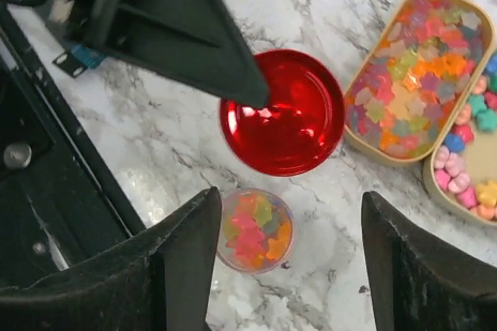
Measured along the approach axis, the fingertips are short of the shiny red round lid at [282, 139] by 6 centimeters.
